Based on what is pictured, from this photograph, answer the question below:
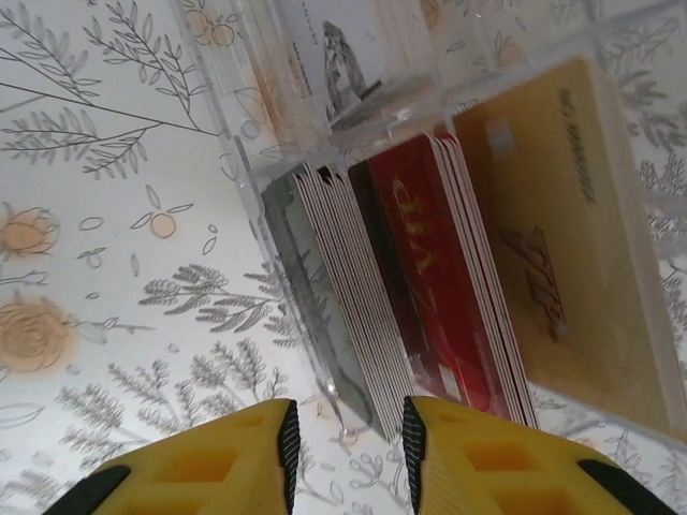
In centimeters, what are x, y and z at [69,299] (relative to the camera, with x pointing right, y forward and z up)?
(-10.5, 15.7, -1.6)

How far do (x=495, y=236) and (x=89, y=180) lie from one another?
0.145 m

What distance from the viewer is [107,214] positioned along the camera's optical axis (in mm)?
157

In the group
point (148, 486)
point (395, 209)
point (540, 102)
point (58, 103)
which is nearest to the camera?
point (148, 486)

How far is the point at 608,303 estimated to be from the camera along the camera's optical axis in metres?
0.095

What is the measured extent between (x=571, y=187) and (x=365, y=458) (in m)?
0.147

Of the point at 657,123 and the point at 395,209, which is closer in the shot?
the point at 395,209

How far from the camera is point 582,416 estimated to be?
206 mm

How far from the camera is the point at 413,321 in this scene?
0.141 m

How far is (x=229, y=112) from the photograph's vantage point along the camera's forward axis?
0.532 feet

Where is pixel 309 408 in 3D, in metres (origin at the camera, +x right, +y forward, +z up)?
(-0.016, 0.179, -0.065)

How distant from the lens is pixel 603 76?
82 mm

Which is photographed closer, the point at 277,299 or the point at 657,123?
the point at 277,299

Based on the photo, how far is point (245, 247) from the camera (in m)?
0.168

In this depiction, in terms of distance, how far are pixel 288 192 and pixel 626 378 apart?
0.100 metres

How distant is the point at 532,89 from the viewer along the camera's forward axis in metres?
0.092

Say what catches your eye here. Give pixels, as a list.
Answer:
- clear box (259, 129)

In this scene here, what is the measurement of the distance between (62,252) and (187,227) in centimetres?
4.6
